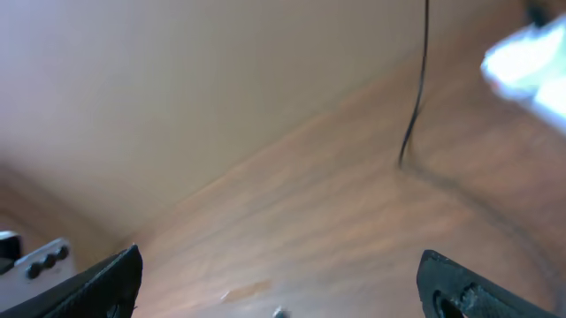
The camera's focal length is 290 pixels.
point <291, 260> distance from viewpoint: 352 millimetres
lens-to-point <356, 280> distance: 270 millimetres
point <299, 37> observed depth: 537 millimetres
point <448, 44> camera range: 456 millimetres
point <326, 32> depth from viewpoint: 525 millimetres
